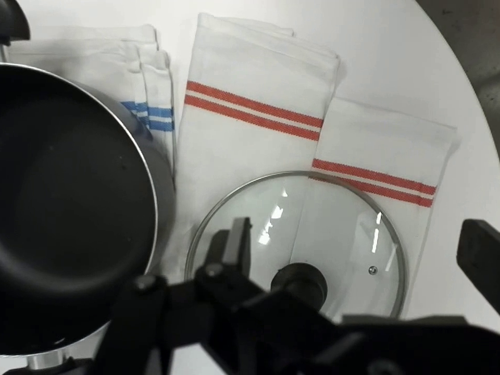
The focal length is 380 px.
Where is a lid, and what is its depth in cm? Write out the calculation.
Location: (321, 224)
Opposite edges: (209, 213), (405, 268)
Apparent span = sqrt((405 - 209)^2 + (268 - 213)^2) = 204 px
Real span ≈ 22.9 cm
Distance = focal length * real span / apparent span = 380 * 22.9 / 204 = 42.7 cm
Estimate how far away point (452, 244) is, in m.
0.44
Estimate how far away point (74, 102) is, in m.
0.40
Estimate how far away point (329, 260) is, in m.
0.43
